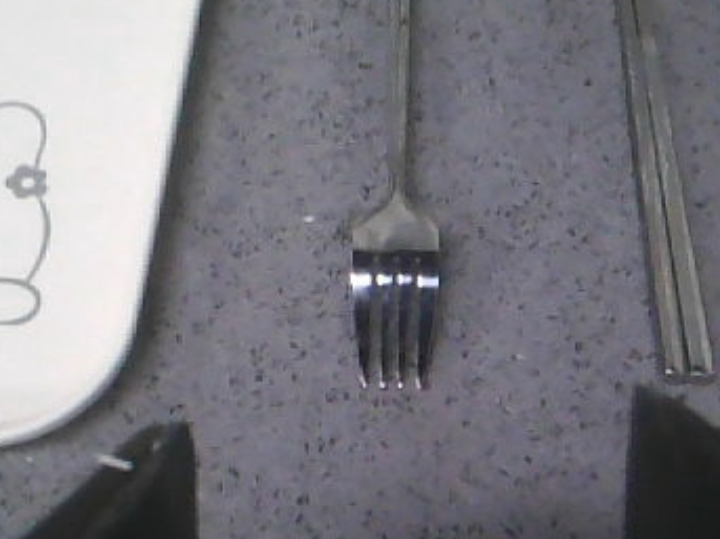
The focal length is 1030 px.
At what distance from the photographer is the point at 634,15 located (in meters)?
0.33

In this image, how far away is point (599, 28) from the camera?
327mm

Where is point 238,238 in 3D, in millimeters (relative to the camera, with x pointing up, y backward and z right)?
(9, -295, -35)

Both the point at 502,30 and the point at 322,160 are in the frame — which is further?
the point at 502,30

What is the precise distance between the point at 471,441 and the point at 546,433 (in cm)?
2.0

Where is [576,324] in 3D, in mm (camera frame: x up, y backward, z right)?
(-15, -284, 60)

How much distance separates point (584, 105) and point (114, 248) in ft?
0.48

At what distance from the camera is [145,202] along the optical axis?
29.9cm

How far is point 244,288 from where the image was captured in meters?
0.29

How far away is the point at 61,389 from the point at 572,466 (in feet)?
0.44

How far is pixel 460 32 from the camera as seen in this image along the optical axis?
32.7 cm

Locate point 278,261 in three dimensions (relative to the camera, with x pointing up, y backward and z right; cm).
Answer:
(0.2, -29.2, -2.3)

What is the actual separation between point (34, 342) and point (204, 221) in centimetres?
5.6

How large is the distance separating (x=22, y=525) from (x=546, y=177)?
0.557 feet

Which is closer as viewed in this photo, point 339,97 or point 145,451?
point 145,451

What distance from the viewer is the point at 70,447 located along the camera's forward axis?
10.61 inches

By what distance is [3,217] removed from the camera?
298mm

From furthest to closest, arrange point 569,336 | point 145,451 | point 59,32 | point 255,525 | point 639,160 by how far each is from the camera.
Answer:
point 59,32, point 639,160, point 569,336, point 255,525, point 145,451

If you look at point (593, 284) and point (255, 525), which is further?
point (593, 284)

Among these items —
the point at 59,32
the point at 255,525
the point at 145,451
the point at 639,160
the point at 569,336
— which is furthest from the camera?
the point at 59,32

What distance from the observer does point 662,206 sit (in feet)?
0.98

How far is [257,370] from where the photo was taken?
0.914ft

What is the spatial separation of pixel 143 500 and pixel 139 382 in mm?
184
